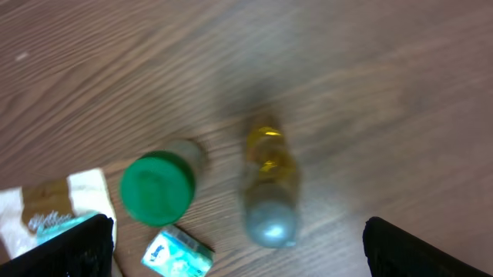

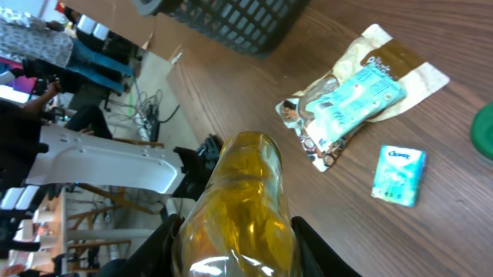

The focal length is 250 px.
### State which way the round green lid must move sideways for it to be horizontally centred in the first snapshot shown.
right

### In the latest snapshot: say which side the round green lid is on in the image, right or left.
right

